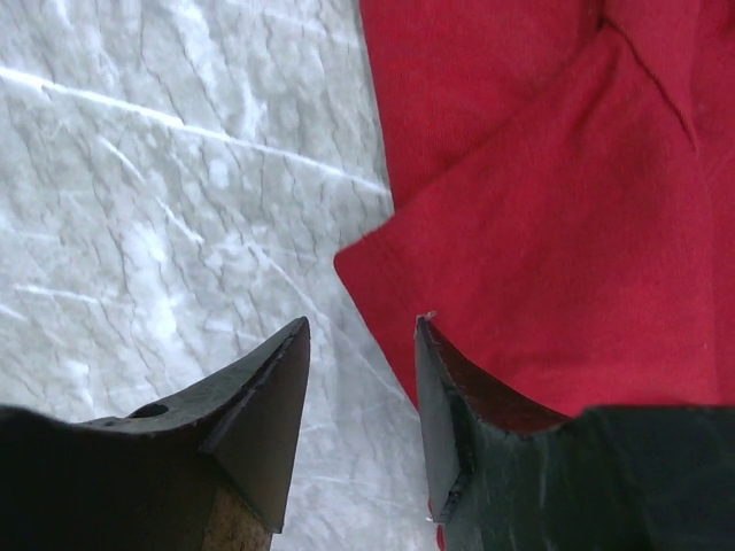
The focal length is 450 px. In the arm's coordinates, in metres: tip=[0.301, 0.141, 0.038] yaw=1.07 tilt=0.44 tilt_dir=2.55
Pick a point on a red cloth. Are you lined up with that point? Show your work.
Red cloth: pixel (559, 131)
Spot straight below the gripper: (360, 296)
Offset right in the image ≈ 0.061 m
Offset up in the image ≈ 0.062 m
Image right, in the arm's axes = (cos(yaw), sin(yaw)) = (cos(1.07), sin(1.07)) = (0.480, 0.877)
Image up, in the arm's axes = (-sin(yaw), cos(yaw)) = (-0.877, 0.480)
Move = offset right * image right + offset up * image up = 0.061 * (0.480, 0.877) + 0.062 * (-0.877, 0.480) = (-0.025, 0.083) m
Goal = tip + move = (0.301, 0.141) + (-0.025, 0.083) = (0.276, 0.224) m
Length of the move = sqrt((-0.025)^2 + 0.083^2) = 0.087 m
Lined up (within 0.02 m)? 0.087 >= 0.02, so no
